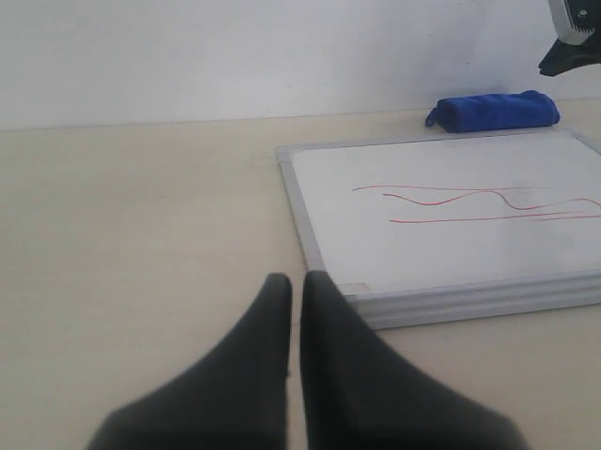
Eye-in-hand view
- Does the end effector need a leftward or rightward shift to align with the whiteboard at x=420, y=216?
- Right.
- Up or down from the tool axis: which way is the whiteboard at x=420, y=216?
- Down.
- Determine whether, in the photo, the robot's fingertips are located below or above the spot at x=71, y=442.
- Above.
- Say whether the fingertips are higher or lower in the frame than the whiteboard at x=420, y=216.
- Lower.
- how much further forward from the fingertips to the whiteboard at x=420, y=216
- 32.3cm.
